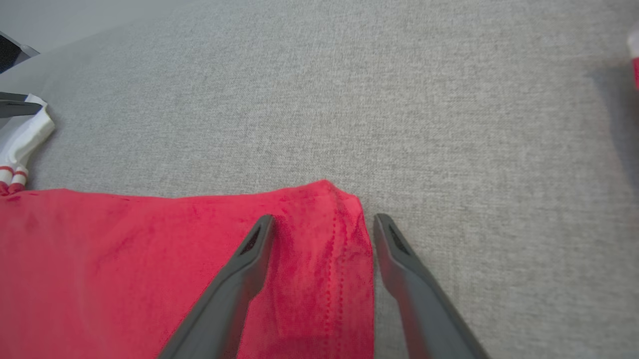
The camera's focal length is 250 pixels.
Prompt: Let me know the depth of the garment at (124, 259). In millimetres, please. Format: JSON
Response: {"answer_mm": 125}

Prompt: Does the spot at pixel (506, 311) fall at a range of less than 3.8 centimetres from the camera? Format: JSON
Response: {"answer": false}

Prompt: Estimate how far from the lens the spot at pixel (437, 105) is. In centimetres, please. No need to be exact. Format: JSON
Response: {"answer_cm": 11}

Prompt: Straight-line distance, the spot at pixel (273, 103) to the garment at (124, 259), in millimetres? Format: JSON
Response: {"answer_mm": 115}

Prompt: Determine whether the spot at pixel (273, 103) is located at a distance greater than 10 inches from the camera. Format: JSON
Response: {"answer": false}

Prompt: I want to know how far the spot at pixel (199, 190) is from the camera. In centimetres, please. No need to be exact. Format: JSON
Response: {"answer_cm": 13}

